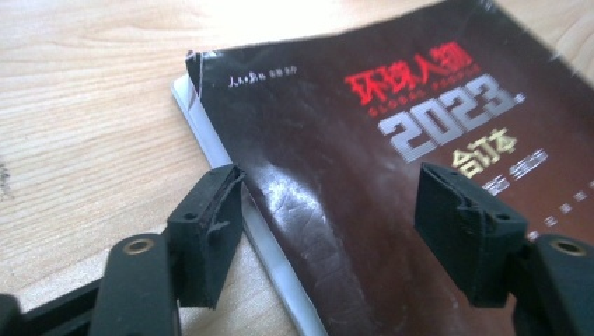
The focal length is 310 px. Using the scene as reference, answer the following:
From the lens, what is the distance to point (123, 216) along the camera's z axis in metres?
0.107

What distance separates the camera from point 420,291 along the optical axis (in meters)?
0.100

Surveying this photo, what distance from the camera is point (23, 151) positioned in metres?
0.113

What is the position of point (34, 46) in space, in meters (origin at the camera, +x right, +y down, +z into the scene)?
(-0.119, -0.055, 0.136)

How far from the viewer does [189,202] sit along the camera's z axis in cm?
7.3

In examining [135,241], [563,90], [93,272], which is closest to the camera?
[135,241]

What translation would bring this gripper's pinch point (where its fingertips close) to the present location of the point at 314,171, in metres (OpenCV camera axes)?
(-0.003, -0.006, 0.002)

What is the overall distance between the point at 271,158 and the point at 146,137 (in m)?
0.052

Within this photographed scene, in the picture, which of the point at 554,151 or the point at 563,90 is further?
the point at 563,90

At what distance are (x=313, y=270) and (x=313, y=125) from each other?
0.191 feet

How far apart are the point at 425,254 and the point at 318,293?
0.036 meters

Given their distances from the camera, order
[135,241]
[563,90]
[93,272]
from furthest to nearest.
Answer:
[563,90], [93,272], [135,241]

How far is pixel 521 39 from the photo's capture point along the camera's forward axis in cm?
18.0

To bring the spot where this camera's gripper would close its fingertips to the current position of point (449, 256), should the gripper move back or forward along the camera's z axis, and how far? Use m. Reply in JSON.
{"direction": "back", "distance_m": 0.034}

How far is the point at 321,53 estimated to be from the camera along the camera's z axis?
0.149 m

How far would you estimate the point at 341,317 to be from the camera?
3.67 inches

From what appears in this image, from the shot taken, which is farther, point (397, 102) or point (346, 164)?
point (397, 102)

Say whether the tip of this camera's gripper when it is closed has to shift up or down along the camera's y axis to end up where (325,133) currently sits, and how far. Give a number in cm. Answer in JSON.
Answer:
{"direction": "up", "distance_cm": 2.2}

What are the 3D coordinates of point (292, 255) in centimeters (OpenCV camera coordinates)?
(-0.2, 2.9, 10.1)

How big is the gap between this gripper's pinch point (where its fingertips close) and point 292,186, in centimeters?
1.2

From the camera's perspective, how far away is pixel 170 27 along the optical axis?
155 mm

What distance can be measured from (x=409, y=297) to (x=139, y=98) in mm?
132

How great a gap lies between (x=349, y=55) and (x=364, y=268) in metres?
0.103

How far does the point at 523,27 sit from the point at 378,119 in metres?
0.134

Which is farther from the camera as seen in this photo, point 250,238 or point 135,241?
point 250,238

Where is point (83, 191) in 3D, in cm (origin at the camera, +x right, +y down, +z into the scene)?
(-7.7, 0.8, 10.9)

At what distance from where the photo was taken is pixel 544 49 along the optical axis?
179mm
